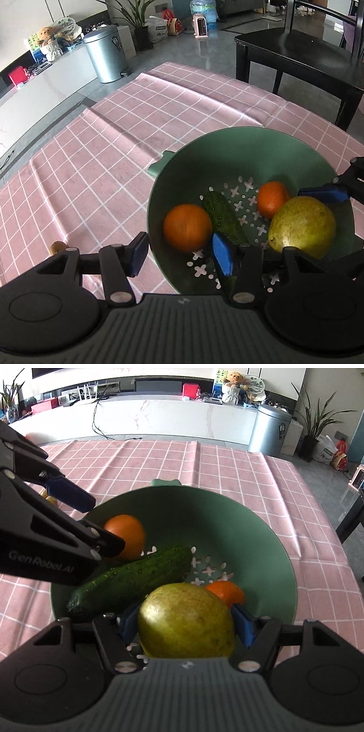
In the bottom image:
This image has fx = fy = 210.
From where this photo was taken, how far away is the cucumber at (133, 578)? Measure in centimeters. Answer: 17.1 centimeters
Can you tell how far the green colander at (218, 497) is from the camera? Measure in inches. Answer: 8.5 inches
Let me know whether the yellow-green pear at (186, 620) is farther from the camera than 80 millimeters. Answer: Yes
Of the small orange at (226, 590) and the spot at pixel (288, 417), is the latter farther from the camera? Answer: Yes
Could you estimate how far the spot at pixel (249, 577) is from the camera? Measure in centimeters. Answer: 21.4 centimeters
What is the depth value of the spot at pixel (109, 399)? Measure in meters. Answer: 1.342 meters
